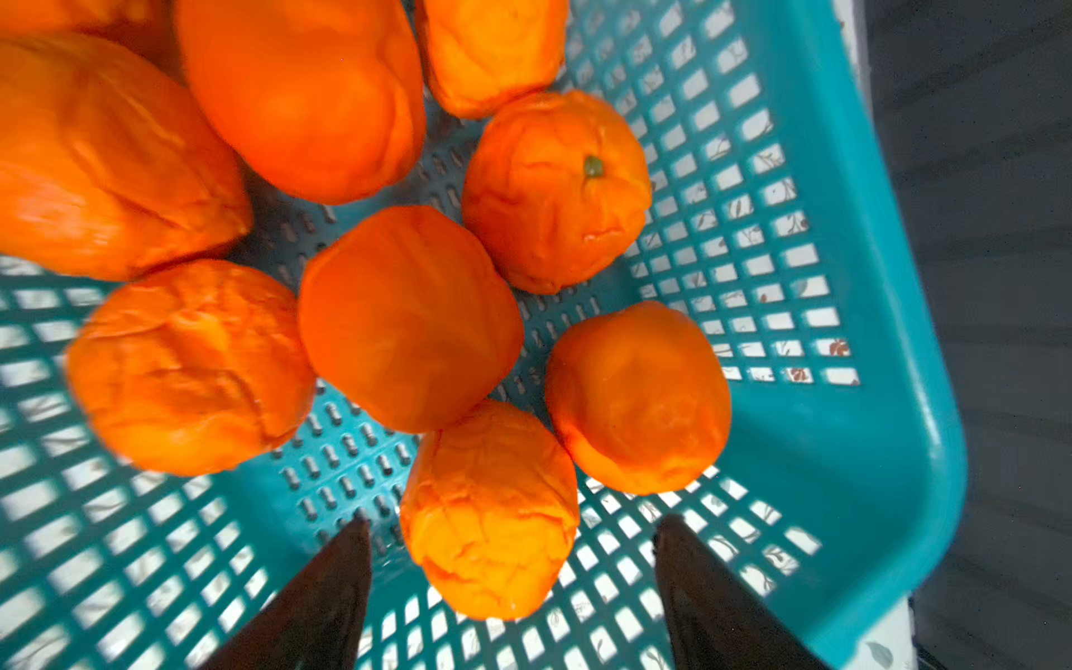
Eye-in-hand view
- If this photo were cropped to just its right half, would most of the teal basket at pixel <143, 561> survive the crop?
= no
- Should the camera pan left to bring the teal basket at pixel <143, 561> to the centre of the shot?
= yes
